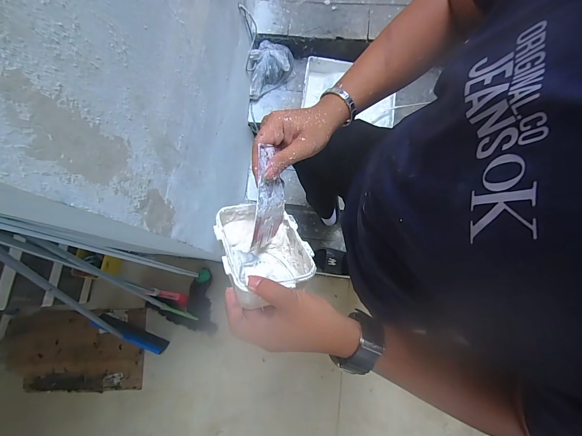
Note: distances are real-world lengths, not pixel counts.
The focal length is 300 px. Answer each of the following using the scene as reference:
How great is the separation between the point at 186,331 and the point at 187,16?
1.42m

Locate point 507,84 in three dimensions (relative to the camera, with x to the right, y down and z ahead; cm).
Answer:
(14.5, -9.0, 19.8)

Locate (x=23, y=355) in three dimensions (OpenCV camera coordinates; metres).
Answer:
(-1.340, 0.692, 1.486)

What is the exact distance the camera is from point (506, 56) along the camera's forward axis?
206 millimetres

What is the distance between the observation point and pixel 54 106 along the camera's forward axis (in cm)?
35.8

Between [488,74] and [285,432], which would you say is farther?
[285,432]

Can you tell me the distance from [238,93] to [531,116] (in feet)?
3.42

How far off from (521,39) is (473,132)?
0.06 meters

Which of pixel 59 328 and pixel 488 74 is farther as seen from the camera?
pixel 59 328

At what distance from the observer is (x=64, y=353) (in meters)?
1.47

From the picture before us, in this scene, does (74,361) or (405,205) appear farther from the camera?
(74,361)

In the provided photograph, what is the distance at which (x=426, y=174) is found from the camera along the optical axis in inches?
10.95

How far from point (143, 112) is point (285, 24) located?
0.86 metres

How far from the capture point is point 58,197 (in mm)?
371

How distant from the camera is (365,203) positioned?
0.40 metres

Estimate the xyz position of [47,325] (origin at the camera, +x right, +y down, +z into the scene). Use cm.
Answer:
(-125.9, 55.4, 153.1)

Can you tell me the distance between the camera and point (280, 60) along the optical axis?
116.2 centimetres

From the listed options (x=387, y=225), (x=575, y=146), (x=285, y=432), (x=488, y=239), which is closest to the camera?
(x=575, y=146)

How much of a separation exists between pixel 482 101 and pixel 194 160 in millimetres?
674

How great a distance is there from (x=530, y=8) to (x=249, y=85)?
1.07 m

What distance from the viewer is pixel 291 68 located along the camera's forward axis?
118.6 cm

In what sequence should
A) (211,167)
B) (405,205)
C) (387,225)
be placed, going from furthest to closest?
(211,167)
(387,225)
(405,205)

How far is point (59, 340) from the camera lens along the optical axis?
1.49 m
